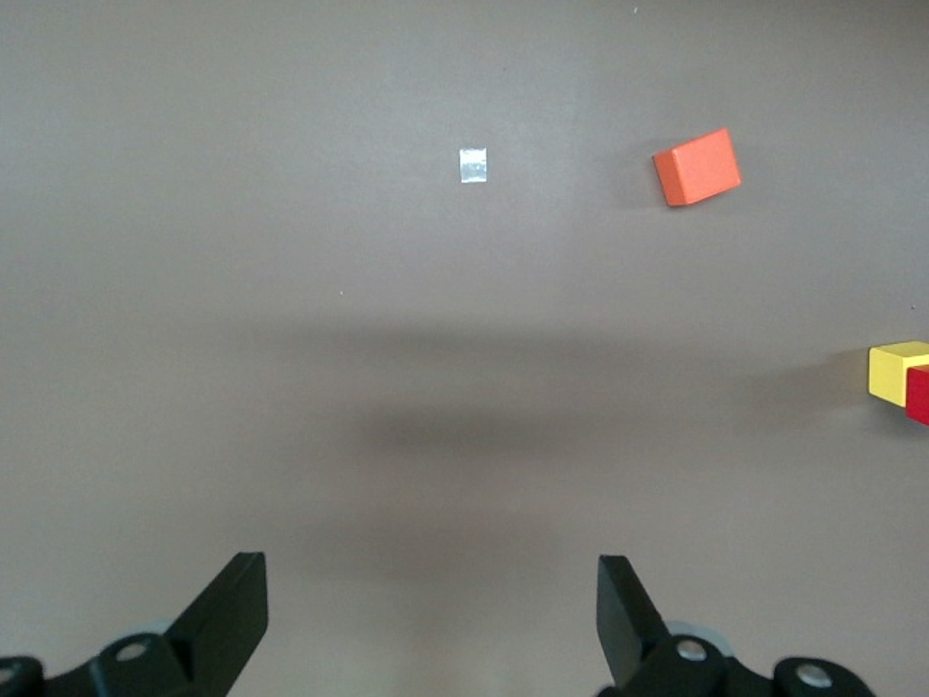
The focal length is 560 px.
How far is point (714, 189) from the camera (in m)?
0.48
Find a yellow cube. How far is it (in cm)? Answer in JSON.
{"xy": [889, 362], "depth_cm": 53.6}
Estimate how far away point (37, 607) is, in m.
0.61
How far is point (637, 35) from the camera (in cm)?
48.5
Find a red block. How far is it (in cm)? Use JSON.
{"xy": [698, 167], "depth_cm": 47.2}
